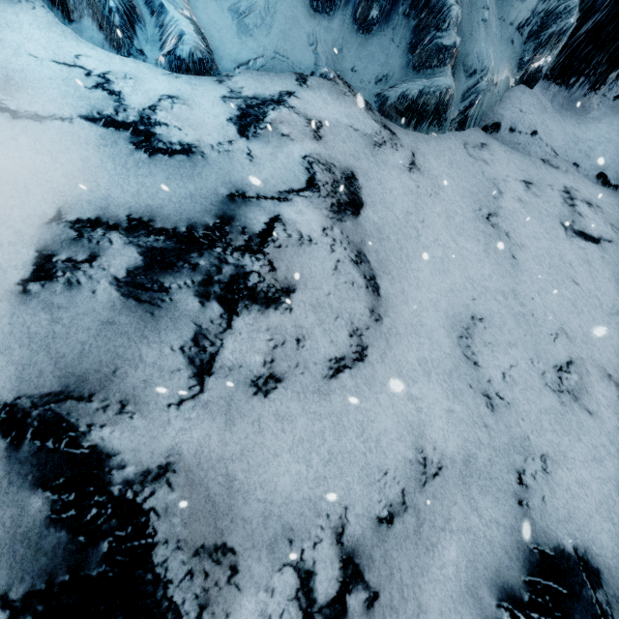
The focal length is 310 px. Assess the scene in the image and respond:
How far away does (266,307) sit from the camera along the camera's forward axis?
330 centimetres

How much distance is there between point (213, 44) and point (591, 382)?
787 cm

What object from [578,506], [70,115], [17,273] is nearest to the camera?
[17,273]

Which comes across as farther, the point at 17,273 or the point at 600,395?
the point at 600,395

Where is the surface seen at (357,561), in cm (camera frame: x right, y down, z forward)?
(43, 226, 277)

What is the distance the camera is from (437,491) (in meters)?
3.33

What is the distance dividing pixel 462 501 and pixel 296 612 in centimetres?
204

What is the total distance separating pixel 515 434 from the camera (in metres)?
3.85

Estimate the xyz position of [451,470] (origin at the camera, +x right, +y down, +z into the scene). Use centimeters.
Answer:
(159, 180, 346)

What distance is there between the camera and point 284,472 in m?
2.81

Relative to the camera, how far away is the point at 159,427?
8.58 ft

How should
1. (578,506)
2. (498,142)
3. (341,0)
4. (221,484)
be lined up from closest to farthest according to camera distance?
(221,484) < (578,506) < (341,0) < (498,142)

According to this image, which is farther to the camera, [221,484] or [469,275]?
[469,275]

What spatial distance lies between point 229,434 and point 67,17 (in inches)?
243

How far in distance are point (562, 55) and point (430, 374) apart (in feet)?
29.5

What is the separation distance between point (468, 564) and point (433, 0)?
8.51 m

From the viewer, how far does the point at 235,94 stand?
476 centimetres

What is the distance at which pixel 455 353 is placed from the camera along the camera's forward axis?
4.11 meters

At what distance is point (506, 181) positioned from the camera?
255 inches

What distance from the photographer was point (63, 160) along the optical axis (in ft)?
12.1

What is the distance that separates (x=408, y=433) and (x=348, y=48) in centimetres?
672

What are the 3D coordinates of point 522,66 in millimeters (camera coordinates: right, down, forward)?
(4770, -5440, 6922)

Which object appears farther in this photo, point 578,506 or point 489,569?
point 578,506
